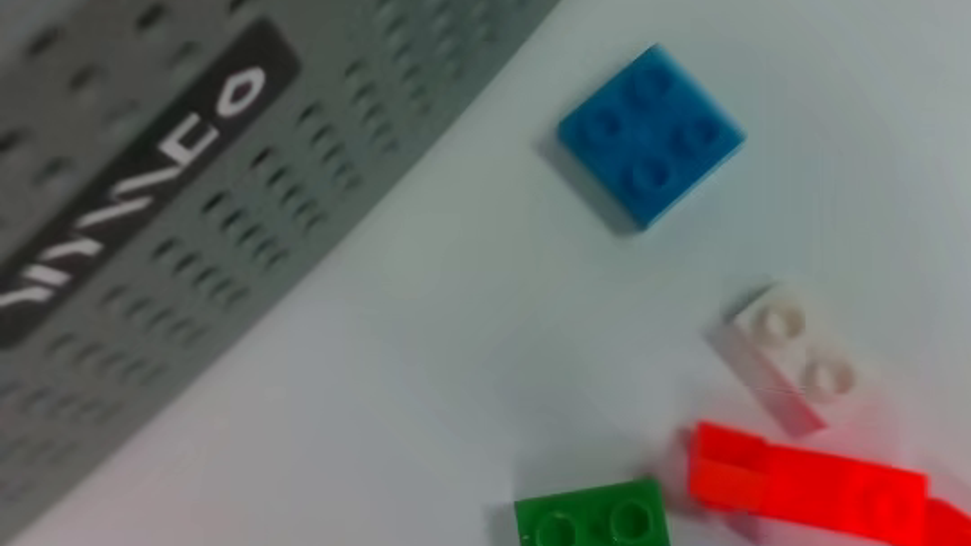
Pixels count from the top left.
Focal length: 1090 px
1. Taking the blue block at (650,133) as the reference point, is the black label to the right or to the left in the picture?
left
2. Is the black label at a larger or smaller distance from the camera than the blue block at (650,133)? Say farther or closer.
closer
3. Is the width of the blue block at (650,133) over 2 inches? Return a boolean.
False
